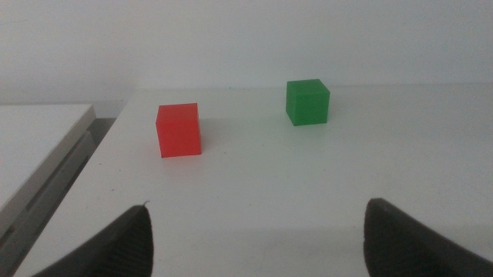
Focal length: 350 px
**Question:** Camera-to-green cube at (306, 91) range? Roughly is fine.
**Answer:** 50 centimetres

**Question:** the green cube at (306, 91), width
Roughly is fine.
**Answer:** 6 centimetres

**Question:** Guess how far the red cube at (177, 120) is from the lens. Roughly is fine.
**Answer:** 43 centimetres

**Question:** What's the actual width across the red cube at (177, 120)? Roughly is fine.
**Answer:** 5 centimetres

